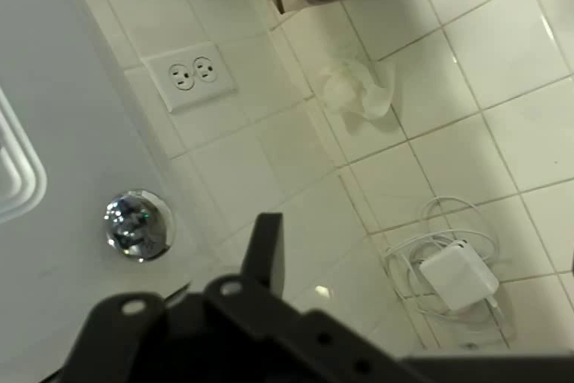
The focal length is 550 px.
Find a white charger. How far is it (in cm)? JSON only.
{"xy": [461, 278], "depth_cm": 72.2}
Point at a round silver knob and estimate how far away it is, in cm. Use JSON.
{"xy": [139, 218], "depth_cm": 23.0}
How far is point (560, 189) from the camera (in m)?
0.633
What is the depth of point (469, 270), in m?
0.712
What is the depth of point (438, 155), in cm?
70.7
